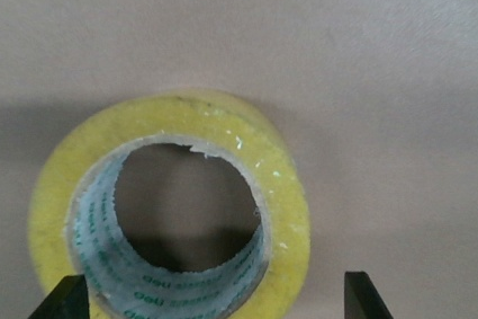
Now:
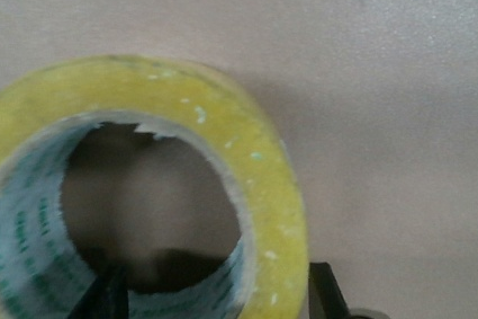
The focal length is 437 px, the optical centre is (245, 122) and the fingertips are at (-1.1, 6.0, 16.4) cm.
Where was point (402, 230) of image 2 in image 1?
[368, 218]
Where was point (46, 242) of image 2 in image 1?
[105, 227]
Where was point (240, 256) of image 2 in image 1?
[258, 244]
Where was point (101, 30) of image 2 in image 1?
[130, 66]
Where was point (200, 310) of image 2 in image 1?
[223, 284]
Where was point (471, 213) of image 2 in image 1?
[423, 204]
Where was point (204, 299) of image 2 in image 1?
[226, 276]
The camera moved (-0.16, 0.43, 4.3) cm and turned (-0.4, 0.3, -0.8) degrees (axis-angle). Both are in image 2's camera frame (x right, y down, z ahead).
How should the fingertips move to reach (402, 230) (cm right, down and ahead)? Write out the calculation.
Same point in image 1: (368, 218)
Lens distortion: small
With the camera's turn undone = (368, 218) rotated by (0.4, -0.3, 0.8) degrees = (364, 216)
Shift in x = 364 - 402 = -38 px
Pixels from centre = 364 - 245 = 119 px
Depth = (focal length × move right - pixels from centre × move ahead) / shift = (437 × (-0.16) - 119 × 4.3) / (-38) = (-69.92 - 511.7) / (-38) = -581.62 / (-38) = 15.3 cm
Right of the camera = (x - centre x) × depth / focal length = (402 - 245) × 15.3 / 437 = 5.5 cm
Down from the camera = (y - centre y) × depth / focal length = (230 - 122) × 15.3 / 437 = 3.8 cm
Offset = (right, down, depth) - fingertips = (5.5, 3.8, 15.3) - (-1.1, 6.0, 16.4) = (6.6, -2.2, -1.1) cm
Would closing now pinch that exact spot? no
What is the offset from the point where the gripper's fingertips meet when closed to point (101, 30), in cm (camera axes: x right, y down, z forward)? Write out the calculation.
Same point in image 1: (130, 66)
Lens distortion: small
With the camera's turn undone = (130, 66) rotated by (0.4, -0.3, 0.8) degrees = (128, 61)
Shift in y = 61 - 30 = 31 px
Pixels from centre = 61 - 122 = -61 px
Depth = (focal length × move down - pixels from centre × move ahead) / shift = (437 × 0.43 - (-61) × 4.3) / 31 = (187.91 - (-262.3)) / 31 = 450.21 / 31 = 14.5 cm
Right of the camera = (x - centre x) × depth / focal length = (101 - 245) × 14.5 / 437 = -4.8 cm
Down from the camera = (y - centre y) × depth / focal length = (30 - 122) × 14.5 / 437 = -3.1 cm
Offset = (right, down, depth) - fingertips = (-4.8, -3.1, 14.5) - (-1.1, 6.0, 16.4) = (-3.7, -9.1, -1.9) cm
Would closing now pinch that exact spot? no
